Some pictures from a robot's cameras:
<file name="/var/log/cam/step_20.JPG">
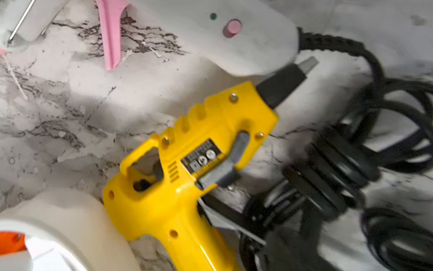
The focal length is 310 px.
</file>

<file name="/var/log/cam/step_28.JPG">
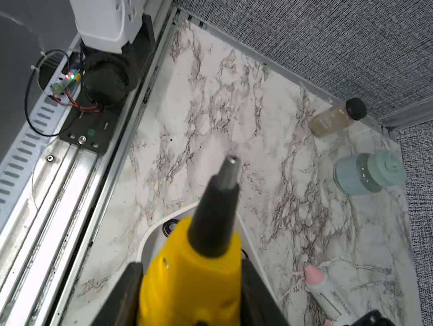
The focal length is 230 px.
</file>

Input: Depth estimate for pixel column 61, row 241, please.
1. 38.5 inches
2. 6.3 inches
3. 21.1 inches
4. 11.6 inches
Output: 4
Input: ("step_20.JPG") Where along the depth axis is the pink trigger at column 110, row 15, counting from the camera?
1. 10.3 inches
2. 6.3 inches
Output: 2
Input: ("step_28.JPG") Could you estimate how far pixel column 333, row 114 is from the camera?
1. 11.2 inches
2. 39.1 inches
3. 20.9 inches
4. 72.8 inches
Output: 3
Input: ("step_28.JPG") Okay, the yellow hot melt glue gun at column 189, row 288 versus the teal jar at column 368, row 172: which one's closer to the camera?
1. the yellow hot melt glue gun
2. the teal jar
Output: 1
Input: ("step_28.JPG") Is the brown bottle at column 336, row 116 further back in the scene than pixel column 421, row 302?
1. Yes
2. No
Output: 2
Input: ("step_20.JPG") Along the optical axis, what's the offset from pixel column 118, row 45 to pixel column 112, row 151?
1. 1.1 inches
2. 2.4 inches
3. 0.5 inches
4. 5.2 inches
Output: 1
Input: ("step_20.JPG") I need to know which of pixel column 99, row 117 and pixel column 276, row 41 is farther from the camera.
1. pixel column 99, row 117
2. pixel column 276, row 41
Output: 1
